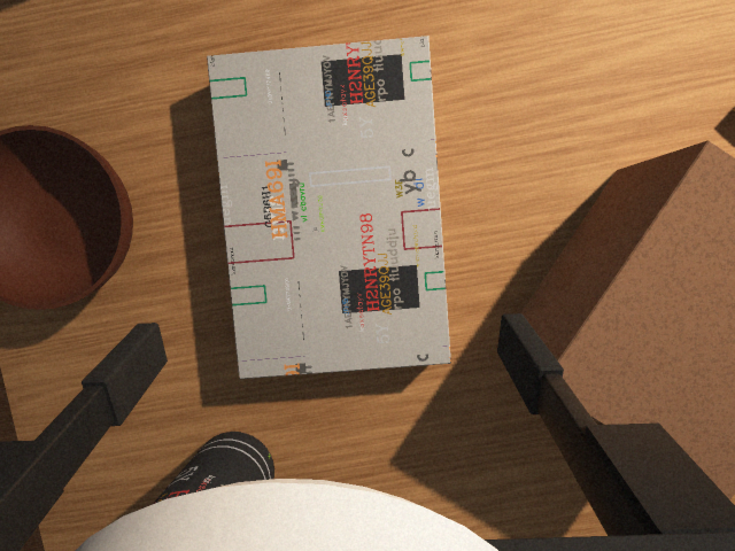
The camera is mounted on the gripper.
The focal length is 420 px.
Operator: Quick one: depth of the box near x=331, y=207?
Robot: 29.7 cm
Operator: How far is the bowl near x=57, y=218 from me, looking through this camera?
Robot: 33.4 cm
Operator: From this vantage point, how far off is the point at x=10, y=315?
Robot: 34.4 cm
Operator: Depth-wise, the point at x=379, y=443 or the point at x=423, y=278: which comes first?
Robot: the point at x=423, y=278
Operator: Estimate how far the bowl near x=57, y=218 lies from the point at x=379, y=443 in the physical scene.
Robot: 31.7 cm
Operator: Give an estimate of the distance between the point at x=154, y=282 and the box near x=331, y=207.
Robot: 16.3 cm
Operator: How far does the camera sit from the point at x=636, y=69?
Robot: 32.3 cm
